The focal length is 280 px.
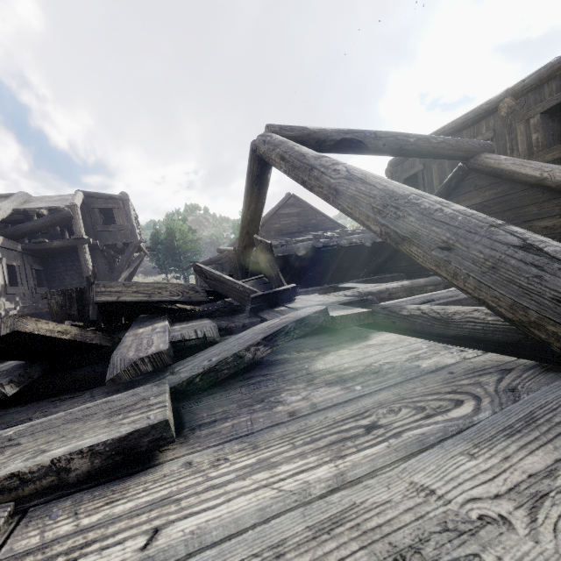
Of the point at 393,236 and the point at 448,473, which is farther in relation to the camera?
the point at 393,236

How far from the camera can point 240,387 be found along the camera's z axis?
1567 millimetres

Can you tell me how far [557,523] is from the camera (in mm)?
574

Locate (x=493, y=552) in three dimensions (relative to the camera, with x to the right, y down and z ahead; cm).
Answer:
(41, 52, 54)

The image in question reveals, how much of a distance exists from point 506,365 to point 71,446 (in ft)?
6.14

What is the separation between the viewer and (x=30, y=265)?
1338 centimetres

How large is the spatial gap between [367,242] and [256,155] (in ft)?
15.1

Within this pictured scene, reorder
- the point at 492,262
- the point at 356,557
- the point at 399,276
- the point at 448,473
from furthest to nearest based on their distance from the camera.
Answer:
1. the point at 399,276
2. the point at 492,262
3. the point at 448,473
4. the point at 356,557

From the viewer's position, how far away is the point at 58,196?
14852 mm

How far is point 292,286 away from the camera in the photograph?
3.36 m

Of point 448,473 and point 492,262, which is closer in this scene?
point 448,473

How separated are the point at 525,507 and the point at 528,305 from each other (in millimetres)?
938

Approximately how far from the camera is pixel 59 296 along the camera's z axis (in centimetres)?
383

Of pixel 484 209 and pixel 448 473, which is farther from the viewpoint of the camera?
pixel 484 209

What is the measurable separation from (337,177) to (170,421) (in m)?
2.40

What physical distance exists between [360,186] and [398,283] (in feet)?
11.6

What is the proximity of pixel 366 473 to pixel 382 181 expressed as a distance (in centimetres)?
206

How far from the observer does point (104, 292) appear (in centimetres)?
269

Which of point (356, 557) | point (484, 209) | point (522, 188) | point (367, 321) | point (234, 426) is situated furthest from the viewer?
point (484, 209)

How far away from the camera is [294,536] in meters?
0.63

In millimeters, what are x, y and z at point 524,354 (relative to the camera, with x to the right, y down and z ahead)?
(1345, 408, 1545)

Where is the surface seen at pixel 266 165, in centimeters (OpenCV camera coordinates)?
(-25, -213, 518)

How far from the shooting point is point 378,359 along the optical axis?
170 cm
